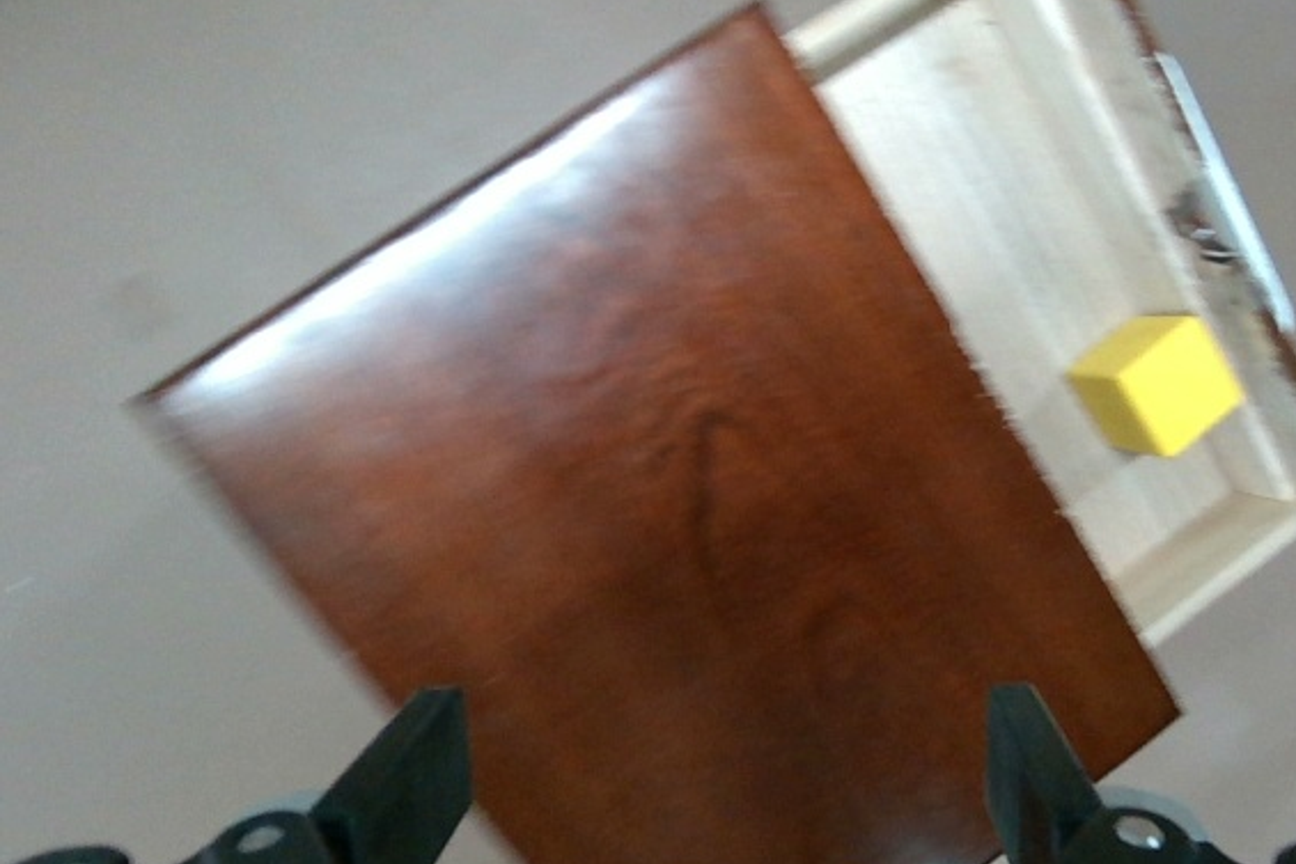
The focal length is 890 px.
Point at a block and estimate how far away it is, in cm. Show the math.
Position in the image: (1159, 386)
Edges: (1098, 425), (1216, 346)
Apparent size = √((1216 − 1098)² + (425 − 346)²) = 142 px
Physical size ≈ 6.5 cm
Depth = focal length × physical size / apparent size = 890 × 6.5 / 142 = 40.7 cm
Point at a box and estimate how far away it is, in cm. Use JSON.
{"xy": [689, 530], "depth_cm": 33.4}
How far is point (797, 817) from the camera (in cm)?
35.6
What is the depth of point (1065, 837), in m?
0.113
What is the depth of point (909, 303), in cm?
33.8
